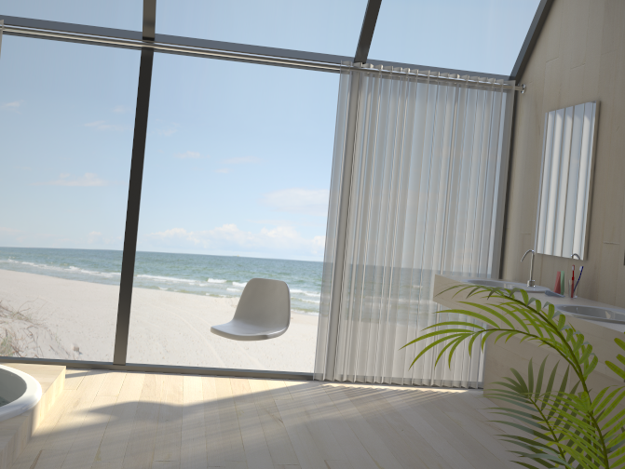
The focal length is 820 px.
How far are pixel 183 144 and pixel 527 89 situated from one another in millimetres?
10724

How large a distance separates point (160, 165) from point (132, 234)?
33.8 ft

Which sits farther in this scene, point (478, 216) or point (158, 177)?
point (158, 177)

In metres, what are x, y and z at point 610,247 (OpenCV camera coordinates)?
(1.53, 0.07, 4.19)

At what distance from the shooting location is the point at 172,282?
15.5 meters

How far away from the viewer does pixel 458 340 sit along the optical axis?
2.00 m

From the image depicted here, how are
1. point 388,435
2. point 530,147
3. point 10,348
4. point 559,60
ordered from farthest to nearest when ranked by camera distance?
point 10,348
point 530,147
point 559,60
point 388,435

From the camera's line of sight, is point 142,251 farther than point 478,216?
Yes

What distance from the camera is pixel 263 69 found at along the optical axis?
50.9ft

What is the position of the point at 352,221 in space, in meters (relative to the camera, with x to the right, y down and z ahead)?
(0.26, -0.08, 5.36)

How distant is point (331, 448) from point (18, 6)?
12.7 m

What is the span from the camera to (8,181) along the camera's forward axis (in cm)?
1451

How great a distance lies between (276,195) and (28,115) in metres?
4.64

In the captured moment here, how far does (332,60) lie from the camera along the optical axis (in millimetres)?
5393

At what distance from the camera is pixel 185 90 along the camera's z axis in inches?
605

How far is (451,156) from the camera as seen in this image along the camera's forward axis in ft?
17.8

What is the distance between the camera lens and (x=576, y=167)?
4584 millimetres

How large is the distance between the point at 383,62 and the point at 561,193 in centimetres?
151

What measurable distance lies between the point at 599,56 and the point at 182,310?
1203 cm

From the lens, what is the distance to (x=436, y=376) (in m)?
5.52

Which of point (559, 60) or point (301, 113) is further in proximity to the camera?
point (301, 113)

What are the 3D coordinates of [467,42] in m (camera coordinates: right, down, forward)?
(2.91, -3.62, 15.33)

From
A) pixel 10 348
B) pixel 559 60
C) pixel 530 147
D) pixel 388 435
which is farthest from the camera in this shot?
pixel 10 348
